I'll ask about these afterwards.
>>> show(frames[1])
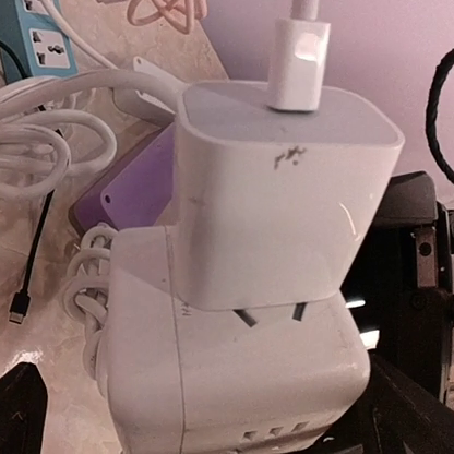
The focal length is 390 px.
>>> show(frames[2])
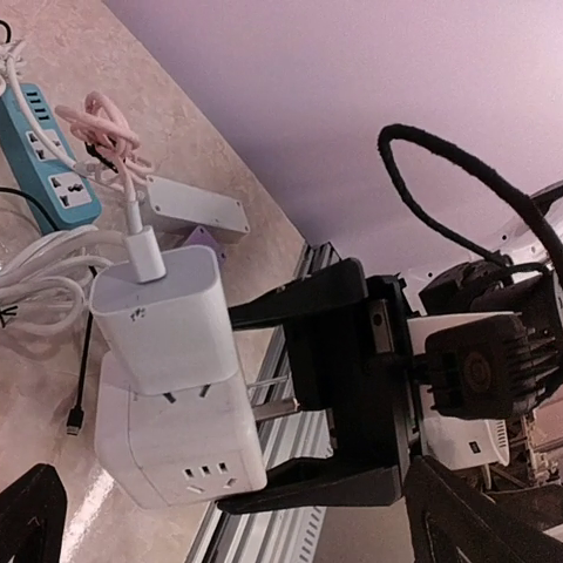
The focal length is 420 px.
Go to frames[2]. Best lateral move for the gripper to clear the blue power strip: right.
